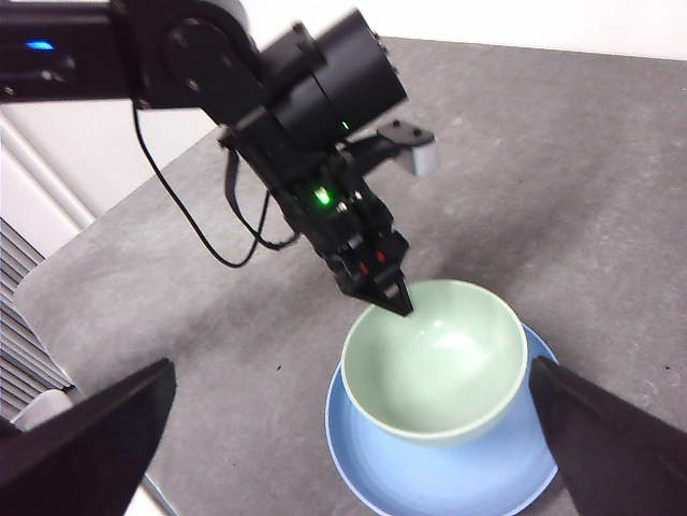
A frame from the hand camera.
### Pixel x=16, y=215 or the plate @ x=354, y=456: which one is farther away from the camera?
Pixel x=16, y=215.

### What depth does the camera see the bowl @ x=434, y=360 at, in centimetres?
39.9 cm.

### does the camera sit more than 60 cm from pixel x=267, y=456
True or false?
False.

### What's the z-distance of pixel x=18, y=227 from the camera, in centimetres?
130.5 cm.

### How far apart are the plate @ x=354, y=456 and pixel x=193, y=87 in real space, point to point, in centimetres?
30.4 cm.

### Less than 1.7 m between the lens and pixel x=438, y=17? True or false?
True.

